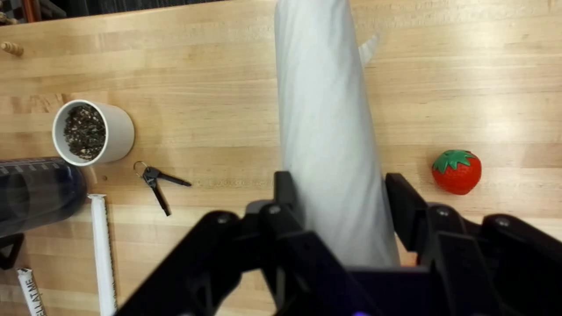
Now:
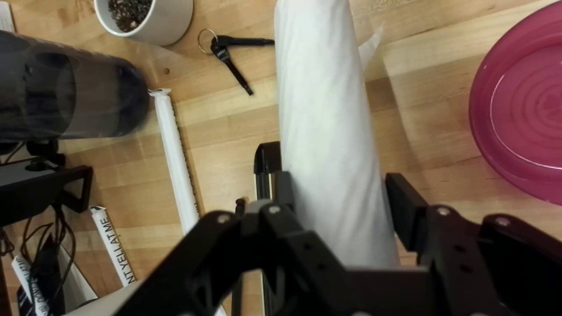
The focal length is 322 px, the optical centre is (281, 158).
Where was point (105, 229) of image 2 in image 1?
[29, 288]
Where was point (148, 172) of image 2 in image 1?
[76, 249]
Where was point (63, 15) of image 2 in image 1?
[15, 102]
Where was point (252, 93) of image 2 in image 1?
[169, 214]
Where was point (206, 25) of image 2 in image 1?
[142, 156]
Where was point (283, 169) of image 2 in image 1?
on the gripper
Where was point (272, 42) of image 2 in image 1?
[189, 185]
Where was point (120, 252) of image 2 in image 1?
[40, 308]
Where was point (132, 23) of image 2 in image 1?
[83, 149]
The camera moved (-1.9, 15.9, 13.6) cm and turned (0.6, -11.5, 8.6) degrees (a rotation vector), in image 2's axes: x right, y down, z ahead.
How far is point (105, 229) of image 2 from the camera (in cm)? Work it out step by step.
Same point in image 1: (29, 288)
Lens distortion: small
Without the rotation = (29, 288) rotated by (-0.6, 11.5, -8.6) degrees = (138, 305)
Disparity in y = 305 − 229 = 76 px
Pixels from centre = 305 − 158 = 147 px
Depth = (focal length × move down − pixels from centre × move ahead) ÷ disparity = (322 × 15.9 − 147 × 13.6) ÷ 76 = (5119.8 − 1999.2) ÷ 76 = 3120.6 ÷ 76 = 41.1 cm
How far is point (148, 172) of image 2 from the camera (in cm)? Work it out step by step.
Same point in image 1: (76, 249)
Lens distortion: small
Without the rotation = (76, 249) rotated by (-0.6, 11.5, -8.6) degrees = (171, 266)
Disparity in y = 266 − 172 = 94 px
Pixels from centre = 266 − 158 = 108 px
Depth = (focal length × move down − pixels from centre × move ahead) ÷ disparity = (322 × 15.9 − 108 × 13.6) ÷ 94 = (5119.8 − 1468.8) ÷ 94 = 3651 ÷ 94 = 38.8 cm
